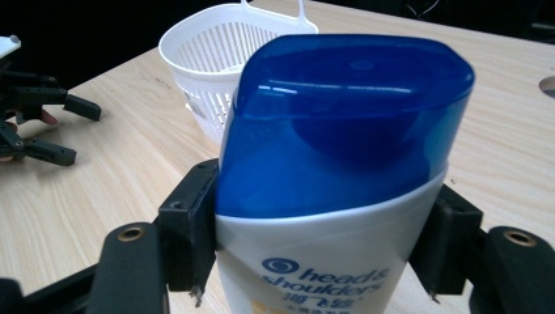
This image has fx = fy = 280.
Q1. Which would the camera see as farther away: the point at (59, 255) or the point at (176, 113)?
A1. the point at (176, 113)

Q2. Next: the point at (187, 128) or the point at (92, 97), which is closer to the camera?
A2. the point at (187, 128)

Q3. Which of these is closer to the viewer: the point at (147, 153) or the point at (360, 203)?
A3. the point at (360, 203)

